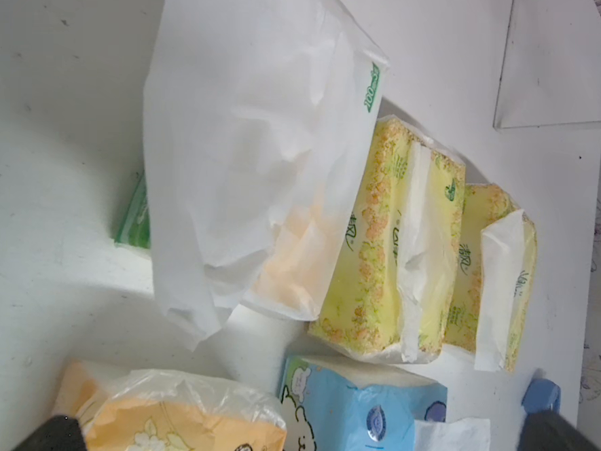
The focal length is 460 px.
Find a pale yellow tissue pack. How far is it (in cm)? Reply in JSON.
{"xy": [379, 320], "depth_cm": 24.3}
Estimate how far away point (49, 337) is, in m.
0.176
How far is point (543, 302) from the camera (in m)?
0.560
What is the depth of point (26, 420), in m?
0.171
